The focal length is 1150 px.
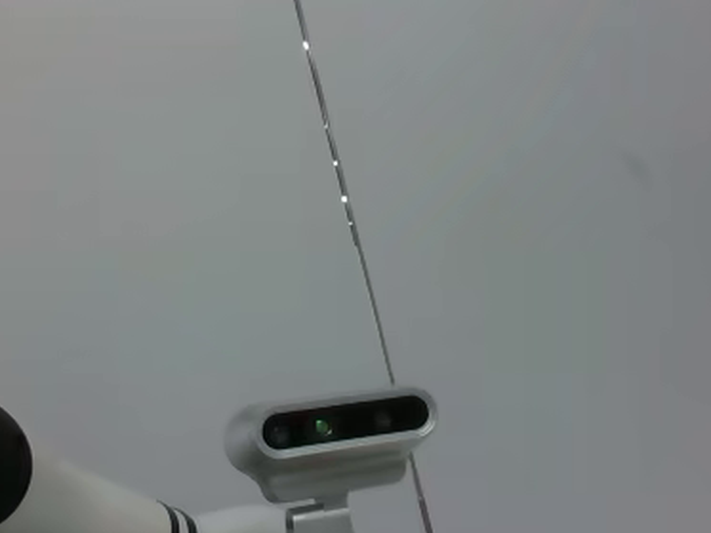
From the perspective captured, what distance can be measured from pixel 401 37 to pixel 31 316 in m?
0.369

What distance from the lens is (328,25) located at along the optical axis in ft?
3.083

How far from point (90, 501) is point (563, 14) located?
60.6 cm

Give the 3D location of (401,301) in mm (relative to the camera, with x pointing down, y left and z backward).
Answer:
(28, -37, -923)

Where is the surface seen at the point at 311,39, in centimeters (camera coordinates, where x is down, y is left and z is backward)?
(-18.6, 3.6, -93.7)

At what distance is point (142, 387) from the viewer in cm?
88.0

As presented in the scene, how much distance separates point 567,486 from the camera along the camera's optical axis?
3.040 ft

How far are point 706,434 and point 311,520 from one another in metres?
0.479

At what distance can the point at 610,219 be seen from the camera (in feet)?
3.151

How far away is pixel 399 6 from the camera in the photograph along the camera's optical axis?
37.49 inches

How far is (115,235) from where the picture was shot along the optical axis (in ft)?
2.918

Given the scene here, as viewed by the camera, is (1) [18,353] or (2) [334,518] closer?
(2) [334,518]

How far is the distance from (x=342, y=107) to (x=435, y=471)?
300 mm

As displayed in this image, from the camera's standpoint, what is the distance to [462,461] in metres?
0.915

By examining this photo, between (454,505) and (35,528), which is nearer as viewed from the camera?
(35,528)

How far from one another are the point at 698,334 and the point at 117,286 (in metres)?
0.475

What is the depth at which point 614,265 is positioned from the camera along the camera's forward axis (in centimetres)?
95.6

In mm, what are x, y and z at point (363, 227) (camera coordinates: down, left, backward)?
(-31, -6, -925)

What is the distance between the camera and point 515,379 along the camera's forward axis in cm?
93.0

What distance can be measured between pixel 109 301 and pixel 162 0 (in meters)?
0.244

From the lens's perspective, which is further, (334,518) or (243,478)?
(243,478)
